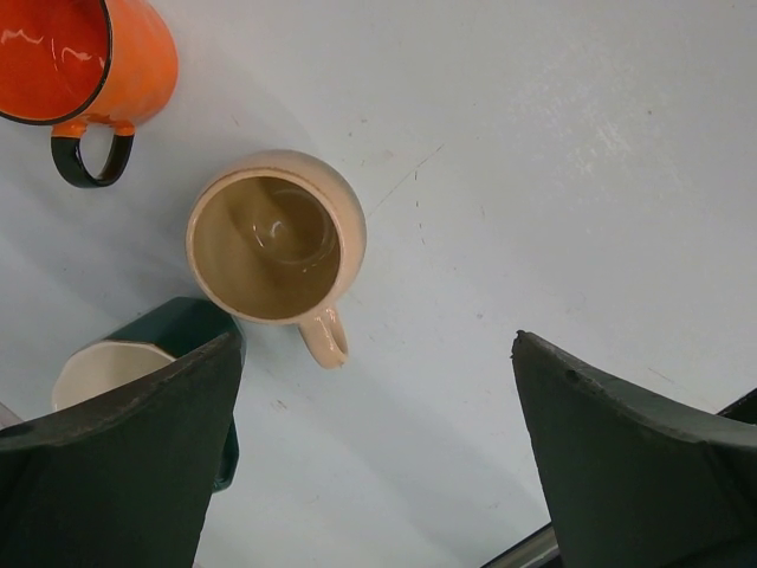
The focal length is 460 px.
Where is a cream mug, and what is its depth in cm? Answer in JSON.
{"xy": [277, 225], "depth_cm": 32.1}
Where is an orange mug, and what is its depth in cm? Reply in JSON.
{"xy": [83, 62], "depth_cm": 29.3}
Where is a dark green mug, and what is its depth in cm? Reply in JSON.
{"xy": [180, 326], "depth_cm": 26.6}
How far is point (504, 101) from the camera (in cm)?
30.4
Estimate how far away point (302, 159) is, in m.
0.253
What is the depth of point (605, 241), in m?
0.331
